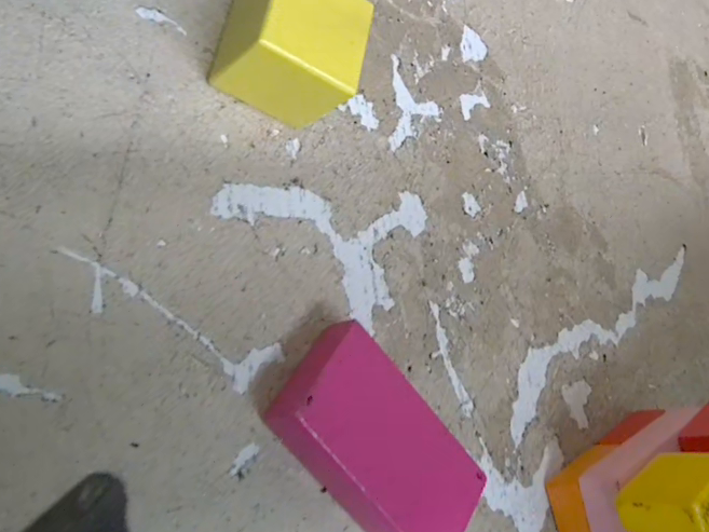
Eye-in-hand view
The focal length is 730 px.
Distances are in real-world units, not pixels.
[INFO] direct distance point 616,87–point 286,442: 22 centimeters
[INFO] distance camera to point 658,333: 30 centimeters
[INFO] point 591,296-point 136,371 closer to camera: point 136,371
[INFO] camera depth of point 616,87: 32 centimeters
